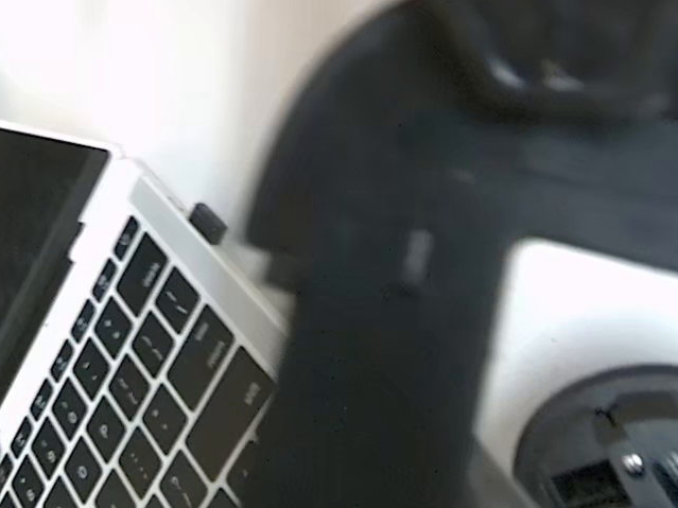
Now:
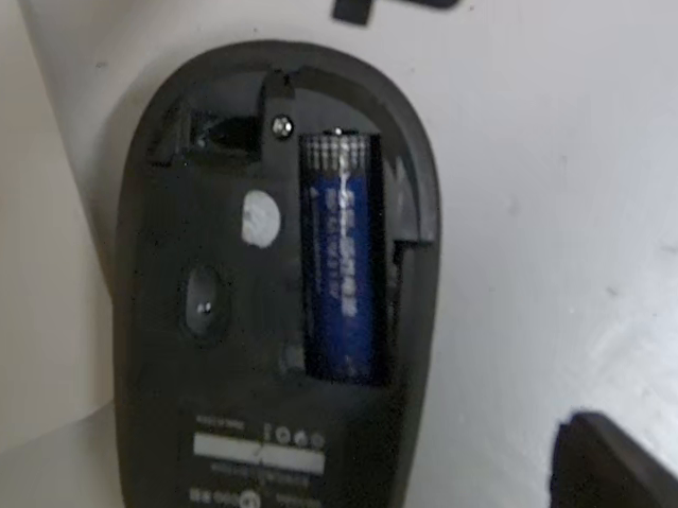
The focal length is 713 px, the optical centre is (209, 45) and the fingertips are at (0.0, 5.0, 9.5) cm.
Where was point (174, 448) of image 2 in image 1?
out of view
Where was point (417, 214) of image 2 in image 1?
out of view
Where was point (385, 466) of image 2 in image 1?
out of view
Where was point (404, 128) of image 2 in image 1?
out of view
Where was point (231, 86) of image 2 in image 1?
[569, 439]
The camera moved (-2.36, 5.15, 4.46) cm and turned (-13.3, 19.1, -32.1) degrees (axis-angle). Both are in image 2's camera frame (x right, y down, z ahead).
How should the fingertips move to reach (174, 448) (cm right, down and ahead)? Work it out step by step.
In image 1: out of view, so can't triangulate
Depth ≈ 13.4 cm
Right of the camera ≈ -0.7 cm
Down from the camera ≈ 7.1 cm
From the fingertips = (right, down, depth) - fingertips = (-0.7, 7.1, 13.4) - (0.0, 5.0, 9.5) = (-0.7, 2.1, 3.9) cm
Between the fingers? no
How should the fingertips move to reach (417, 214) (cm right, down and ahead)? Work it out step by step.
In image 1: out of view, so can't triangulate
Depth ≈ 13.0 cm
Right of the camera ≈ 3.8 cm
Down from the camera ≈ 2.9 cm
From the fingertips = (right, down, depth) - fingertips = (3.8, 2.9, 13.0) - (0.0, 5.0, 9.5) = (3.8, -2.1, 3.5) cm
Between the fingers? no
